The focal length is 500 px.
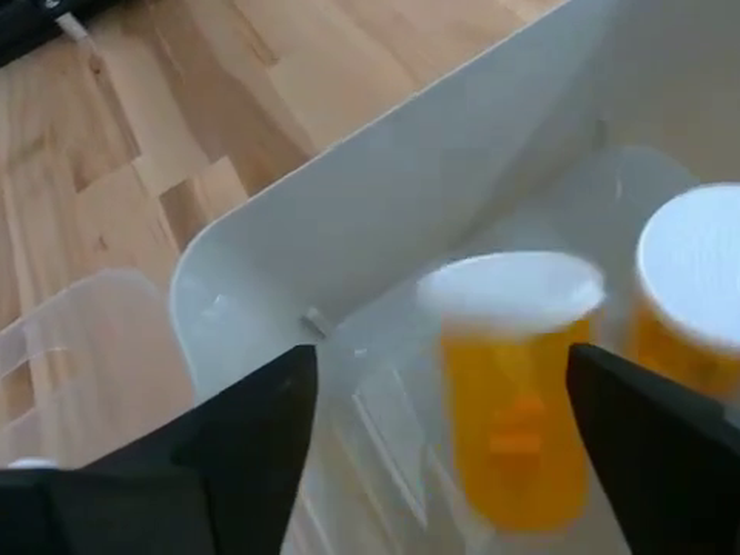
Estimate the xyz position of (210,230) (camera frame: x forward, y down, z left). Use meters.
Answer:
(0.147, -0.013, 0.046)

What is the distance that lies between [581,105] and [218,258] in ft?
0.470

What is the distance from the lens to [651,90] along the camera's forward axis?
7.01 inches

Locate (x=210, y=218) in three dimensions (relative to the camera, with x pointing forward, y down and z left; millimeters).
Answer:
(263, -31, 82)

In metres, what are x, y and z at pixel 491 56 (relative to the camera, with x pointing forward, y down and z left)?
(0.151, -0.068, -0.037)

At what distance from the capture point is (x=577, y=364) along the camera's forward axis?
99 mm

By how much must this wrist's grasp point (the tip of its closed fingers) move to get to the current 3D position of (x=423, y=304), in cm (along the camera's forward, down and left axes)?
(9.4, -0.8, -0.4)

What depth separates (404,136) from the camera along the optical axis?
0.157 metres

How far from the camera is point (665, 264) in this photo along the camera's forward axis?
119 millimetres

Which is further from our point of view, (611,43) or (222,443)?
(611,43)

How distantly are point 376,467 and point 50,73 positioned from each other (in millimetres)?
375

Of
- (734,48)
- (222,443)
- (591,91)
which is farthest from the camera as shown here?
(591,91)

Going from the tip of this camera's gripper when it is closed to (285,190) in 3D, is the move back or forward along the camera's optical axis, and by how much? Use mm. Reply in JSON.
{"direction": "forward", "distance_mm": 43}

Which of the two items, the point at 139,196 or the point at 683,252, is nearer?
the point at 683,252

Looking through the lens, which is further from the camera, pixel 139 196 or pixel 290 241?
pixel 139 196

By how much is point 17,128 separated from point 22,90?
4.2cm

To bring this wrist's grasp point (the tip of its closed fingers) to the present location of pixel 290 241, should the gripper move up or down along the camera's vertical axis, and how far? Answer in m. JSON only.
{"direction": "up", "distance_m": 0.031}

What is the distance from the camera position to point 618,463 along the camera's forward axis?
83 mm

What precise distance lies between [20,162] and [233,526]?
352 millimetres

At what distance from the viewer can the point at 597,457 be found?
9.0 cm

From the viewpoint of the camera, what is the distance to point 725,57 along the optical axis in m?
0.155

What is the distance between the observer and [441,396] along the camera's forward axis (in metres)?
0.185

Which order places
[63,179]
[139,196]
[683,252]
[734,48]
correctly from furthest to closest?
[63,179] → [139,196] → [734,48] → [683,252]

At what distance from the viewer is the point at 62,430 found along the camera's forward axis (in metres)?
0.226

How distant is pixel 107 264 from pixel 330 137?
0.134 m

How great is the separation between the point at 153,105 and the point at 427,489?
284 mm

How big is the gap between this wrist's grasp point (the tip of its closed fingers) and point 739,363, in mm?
69
